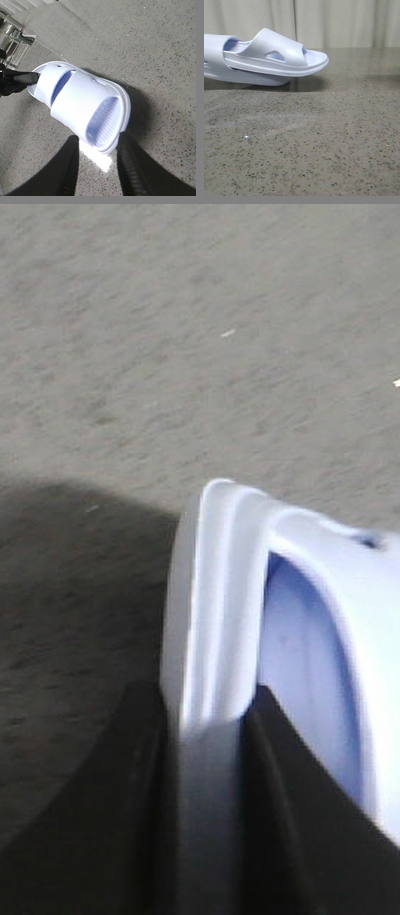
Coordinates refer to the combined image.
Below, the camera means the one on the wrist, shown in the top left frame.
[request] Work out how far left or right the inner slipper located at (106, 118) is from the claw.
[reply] 1.2 cm right
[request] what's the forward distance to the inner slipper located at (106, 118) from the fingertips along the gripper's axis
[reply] ~16.2 cm
